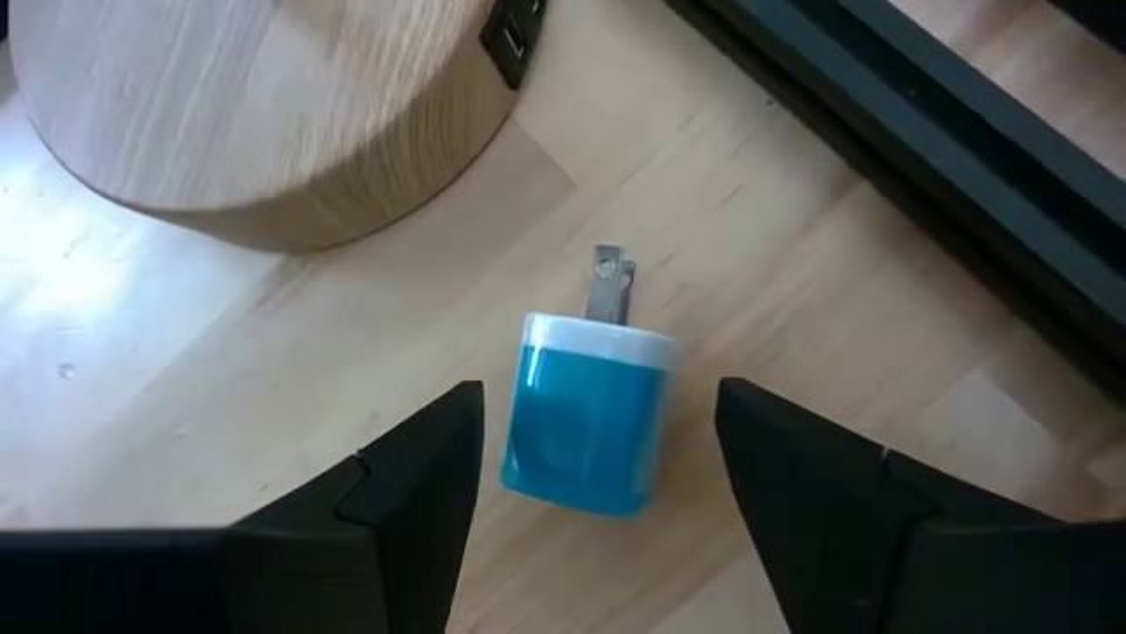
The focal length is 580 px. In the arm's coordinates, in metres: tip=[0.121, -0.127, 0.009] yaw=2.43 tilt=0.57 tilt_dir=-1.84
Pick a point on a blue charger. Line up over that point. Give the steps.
Blue charger: at (586, 412)
Where the gripper would land: (615, 411)
Gap right in the picture: about -0.005 m
Gap up in the picture: about 0.000 m
Picture right, in the arm's axes = (cos(yaw), sin(yaw)) = (cos(2.43), sin(2.43)) = (-0.757, 0.653)
Picture up, in the arm's axes = (-sin(yaw), cos(yaw)) = (-0.653, -0.757)
Move = gap right * picture right + gap up * picture up = -0.005 * (-0.757, 0.653) + 0.000 * (-0.653, -0.757) = (0.004, -0.003) m
Goal = tip + move = (0.121, -0.127) + (0.004, -0.003) = (0.125, -0.130) m
Length of the move = sqrt(0.004^2 + (-0.003)^2) = 0.005 m
Lined up already (within 0.02 m)? 0.005 < 0.02, so yes
